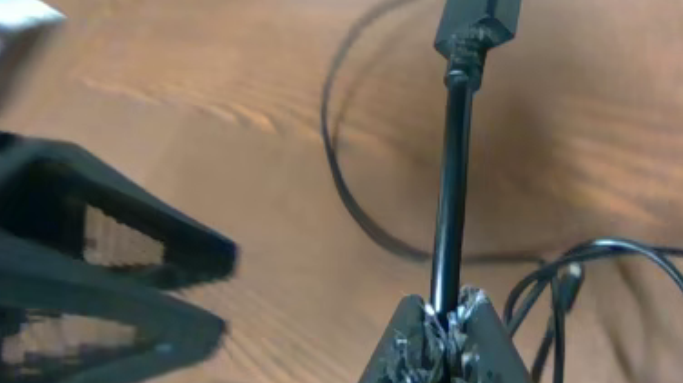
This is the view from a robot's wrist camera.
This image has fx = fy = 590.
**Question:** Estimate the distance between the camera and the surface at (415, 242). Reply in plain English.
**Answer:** The camera is 401 millimeters from the surface at (415, 242).

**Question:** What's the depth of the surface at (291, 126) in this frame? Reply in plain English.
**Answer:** I'd say 538 millimeters.

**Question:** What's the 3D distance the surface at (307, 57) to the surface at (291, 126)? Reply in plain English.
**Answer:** About 79 millimeters.

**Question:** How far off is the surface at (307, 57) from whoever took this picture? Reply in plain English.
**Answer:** Maybe 571 millimeters.

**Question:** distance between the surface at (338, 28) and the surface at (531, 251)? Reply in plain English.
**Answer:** About 315 millimeters, straight-line.

